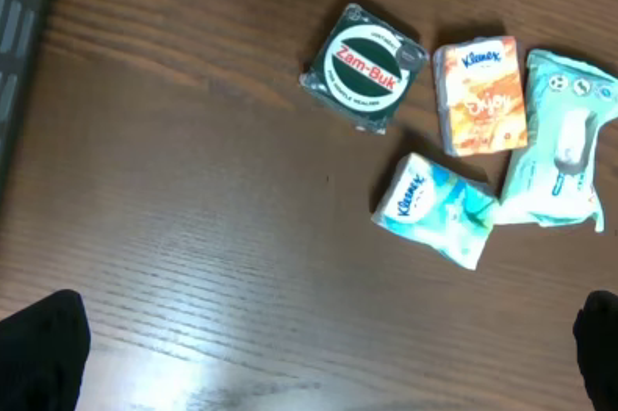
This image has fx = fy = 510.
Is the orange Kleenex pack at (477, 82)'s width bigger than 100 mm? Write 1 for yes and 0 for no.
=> 0
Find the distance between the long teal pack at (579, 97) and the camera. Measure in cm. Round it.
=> about 34 cm
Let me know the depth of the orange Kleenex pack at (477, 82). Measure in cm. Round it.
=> about 33 cm
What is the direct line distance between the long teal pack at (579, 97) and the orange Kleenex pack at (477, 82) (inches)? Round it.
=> about 3 in
